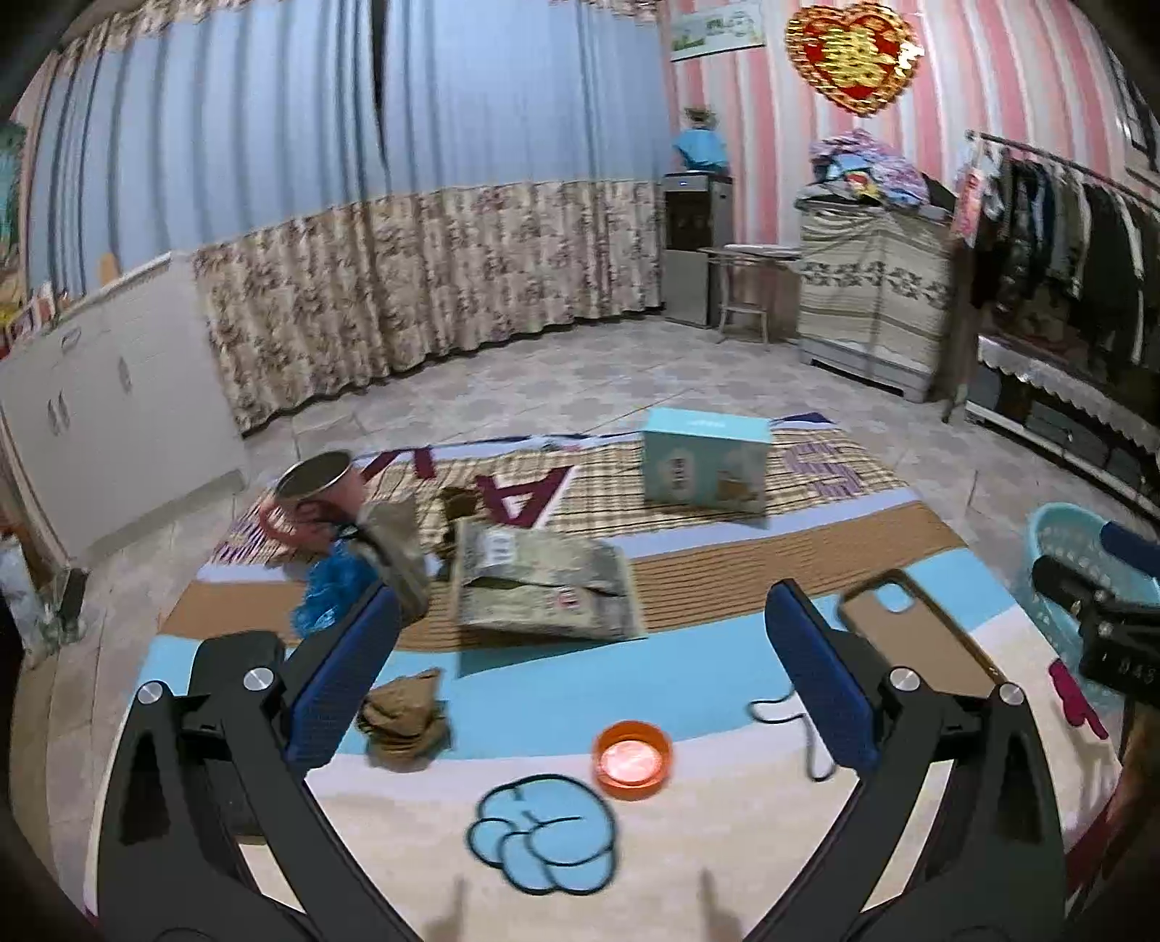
- Would a gripper nudging the crumpled brown paper wad straight to the image's vertical midline push it right or left?
- Right.
- Which direction, left or right, would a camera pan that heads toward the covered cabinet at pixel (871, 305)?
- Right.
- If the camera were focused on the torn grey-green packet at pixel (544, 580), would switching to the crumpled brown paper wad mean focusing farther away?
- No.
- If the orange bottle cap at pixel (633, 758) slides left in the image, does the sideways gap between it and the crumpled brown paper wad get smaller?
- Yes.
